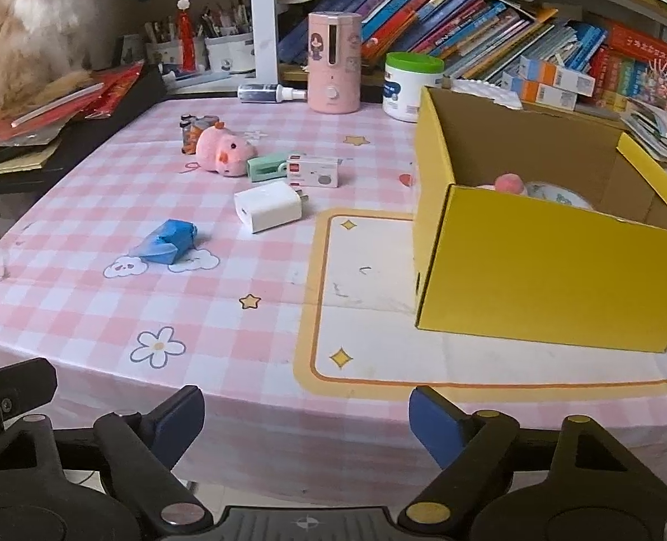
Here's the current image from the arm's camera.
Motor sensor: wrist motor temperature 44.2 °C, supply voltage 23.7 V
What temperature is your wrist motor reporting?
44.2 °C
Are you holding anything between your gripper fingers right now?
No, there is nothing between my gripper fingers.
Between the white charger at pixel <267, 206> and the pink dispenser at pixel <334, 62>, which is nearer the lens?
the white charger
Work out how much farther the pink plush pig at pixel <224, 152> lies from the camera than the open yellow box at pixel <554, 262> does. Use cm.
19.8 cm
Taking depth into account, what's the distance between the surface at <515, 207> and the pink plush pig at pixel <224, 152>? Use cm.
32.6 cm
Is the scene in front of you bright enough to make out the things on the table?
Yes, the table is lit well enough for the things on it to be seen clearly.
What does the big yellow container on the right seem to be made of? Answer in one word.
Cardboard
